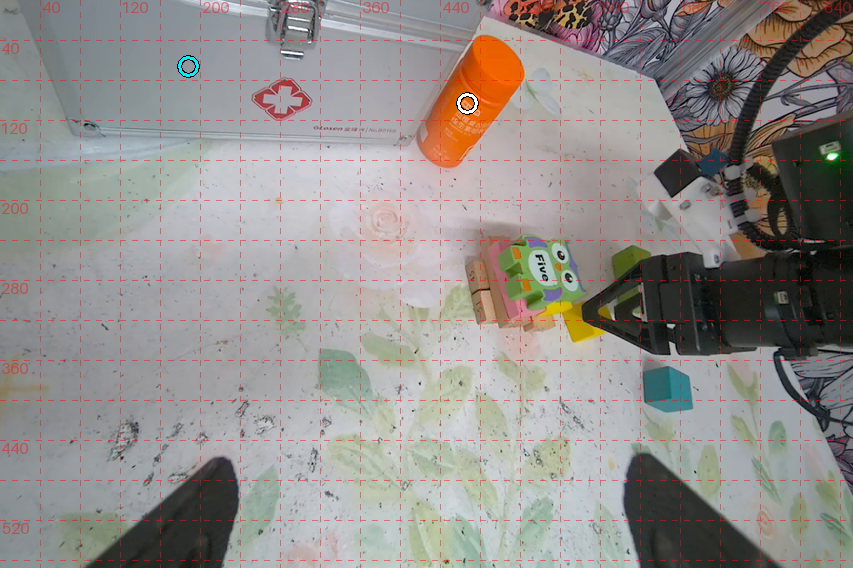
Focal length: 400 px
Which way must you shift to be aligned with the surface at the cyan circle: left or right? left
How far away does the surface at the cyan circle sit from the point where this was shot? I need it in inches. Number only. 9.6
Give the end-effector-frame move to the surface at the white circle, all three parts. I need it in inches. 1.3 right, 1.7 up, 11.5 forward
